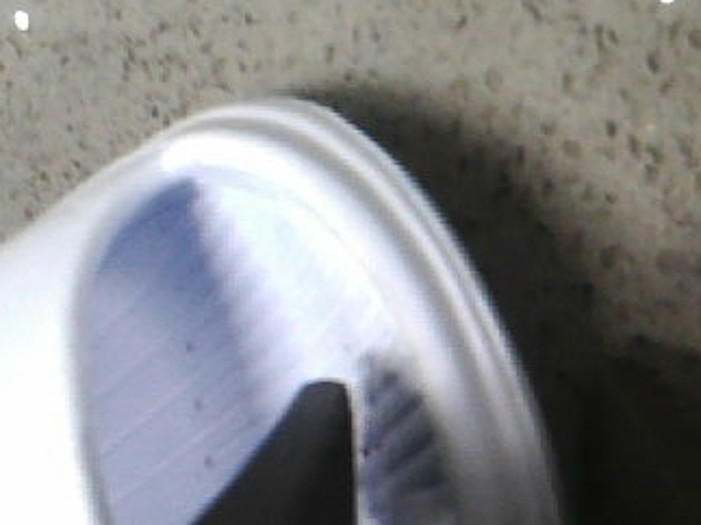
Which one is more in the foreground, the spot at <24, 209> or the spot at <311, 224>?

The spot at <311, 224>.

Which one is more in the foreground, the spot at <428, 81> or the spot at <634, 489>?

The spot at <634, 489>.

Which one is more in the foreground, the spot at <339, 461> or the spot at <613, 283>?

The spot at <339, 461>.

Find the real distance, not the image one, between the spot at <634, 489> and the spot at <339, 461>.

1.1 inches.

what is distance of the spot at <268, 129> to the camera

5.3 inches.

